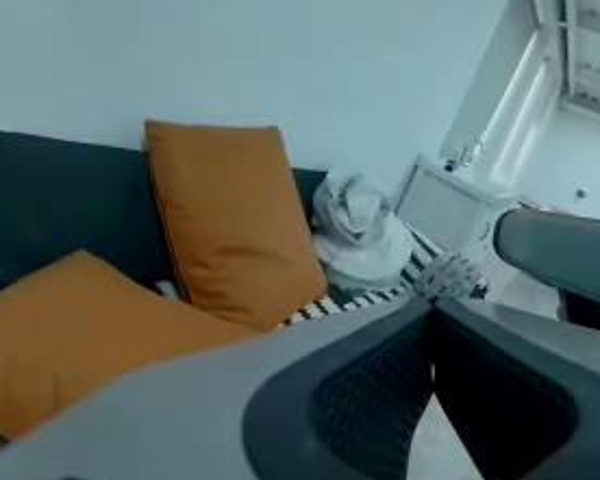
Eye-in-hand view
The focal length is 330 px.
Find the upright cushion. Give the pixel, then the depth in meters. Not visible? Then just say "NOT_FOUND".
(229, 216), 0.79 m

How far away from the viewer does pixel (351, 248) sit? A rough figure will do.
1.08 m

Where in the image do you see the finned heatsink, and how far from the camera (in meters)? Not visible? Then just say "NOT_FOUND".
NOT_FOUND

